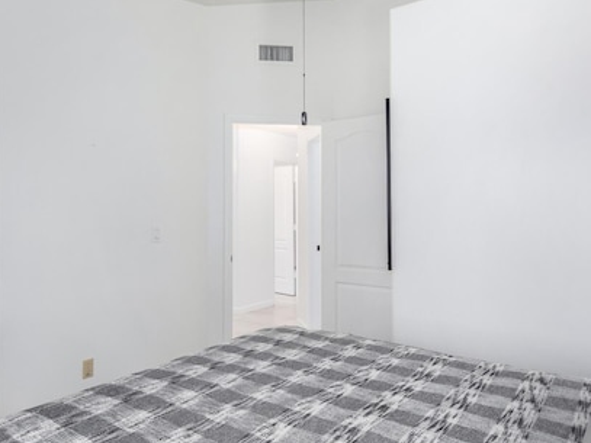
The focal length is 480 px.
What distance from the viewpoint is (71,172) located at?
9.90 feet

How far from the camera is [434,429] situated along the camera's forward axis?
51.7 inches

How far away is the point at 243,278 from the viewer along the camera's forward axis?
596cm

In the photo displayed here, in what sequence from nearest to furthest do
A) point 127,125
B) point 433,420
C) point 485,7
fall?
point 433,420
point 485,7
point 127,125

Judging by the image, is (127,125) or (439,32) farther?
(127,125)

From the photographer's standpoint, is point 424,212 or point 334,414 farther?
point 424,212

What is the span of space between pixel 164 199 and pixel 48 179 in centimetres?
84

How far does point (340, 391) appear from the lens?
1569mm

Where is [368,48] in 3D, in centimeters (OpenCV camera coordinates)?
(55, -132, 361)

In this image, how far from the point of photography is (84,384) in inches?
123

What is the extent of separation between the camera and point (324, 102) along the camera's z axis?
3815 mm

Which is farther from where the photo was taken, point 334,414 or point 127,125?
point 127,125

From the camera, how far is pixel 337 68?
148 inches

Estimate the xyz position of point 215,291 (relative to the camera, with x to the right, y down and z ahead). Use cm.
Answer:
(-63, 54, 380)

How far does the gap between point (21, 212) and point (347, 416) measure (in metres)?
2.35

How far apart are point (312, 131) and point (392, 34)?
5.37ft

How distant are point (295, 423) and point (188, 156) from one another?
268 cm

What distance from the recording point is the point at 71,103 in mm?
2995

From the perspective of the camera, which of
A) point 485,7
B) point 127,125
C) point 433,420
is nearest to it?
point 433,420

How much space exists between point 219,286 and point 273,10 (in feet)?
7.36

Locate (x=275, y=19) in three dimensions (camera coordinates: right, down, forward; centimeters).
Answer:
(-17, -162, 375)

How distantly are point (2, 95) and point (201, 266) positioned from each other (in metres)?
1.81

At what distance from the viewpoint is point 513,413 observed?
1.41m
